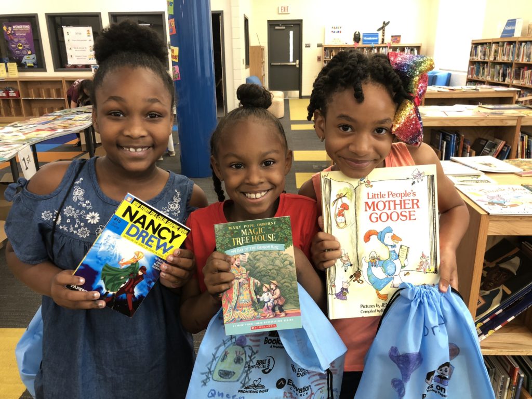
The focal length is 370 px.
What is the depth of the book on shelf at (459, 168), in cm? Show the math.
Opposite edges: (440, 161), (482, 174)
True size ≈ 19.7 cm
Apparent size = sqrt((482 - 440)^2 + (174 - 161)^2) = 44 px
Distance = focal length * true size / apparent size = 370 * 19.7 / 44 = 165.7 cm
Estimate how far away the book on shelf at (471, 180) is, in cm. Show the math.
Opposite edges: (448, 176), (494, 181)
True size ≈ 19.6 cm
Apparent size = sqrt((494 - 448)^2 + (181 - 176)^2) = 46 px
Distance = focal length * true size / apparent size = 370 * 19.6 / 46 = 157.7 cm
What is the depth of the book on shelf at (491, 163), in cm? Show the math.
Opposite edges: (451, 158), (522, 170)
True size ≈ 33.7 cm
Apparent size = sqrt((522 - 451)^2 + (170 - 158)^2) = 72 px
Distance = focal length * true size / apparent size = 370 * 33.7 / 72 = 173.2 cm
